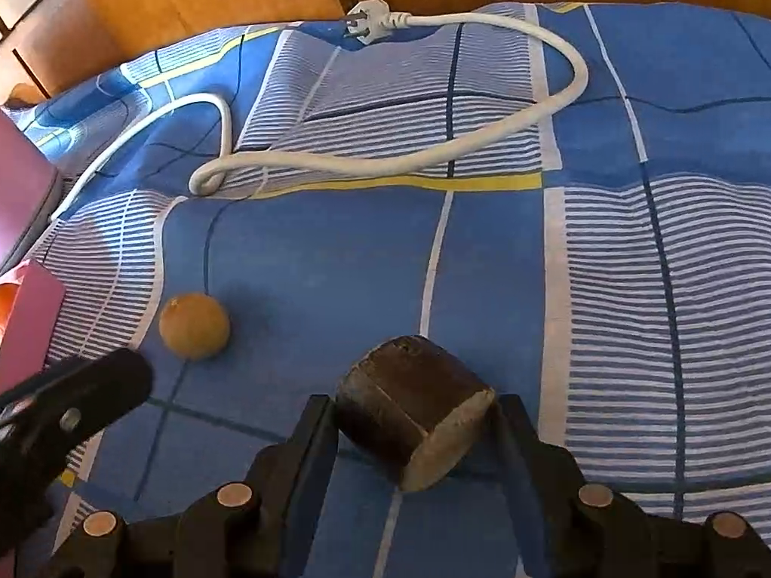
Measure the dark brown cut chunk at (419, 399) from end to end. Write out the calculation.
Actual size ≈ 3.2 cm
Endpoints: (368, 452), (459, 360)
Size in the image = √((459 − 368)² + (452 − 360)²) = 129 px
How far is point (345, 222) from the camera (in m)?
0.17
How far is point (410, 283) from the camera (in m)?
0.15
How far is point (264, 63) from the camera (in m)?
0.27
